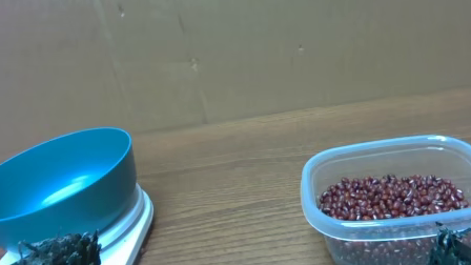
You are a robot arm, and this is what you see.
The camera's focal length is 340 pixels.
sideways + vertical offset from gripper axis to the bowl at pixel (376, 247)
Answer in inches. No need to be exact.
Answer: Right: 3 in; down: 5 in
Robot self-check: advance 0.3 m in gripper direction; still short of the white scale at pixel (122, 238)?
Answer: No
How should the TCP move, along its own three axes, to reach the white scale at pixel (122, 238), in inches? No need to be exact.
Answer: Left: 6 in; down: 7 in; forward: 8 in
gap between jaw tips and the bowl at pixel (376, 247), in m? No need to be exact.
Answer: 0.19 m
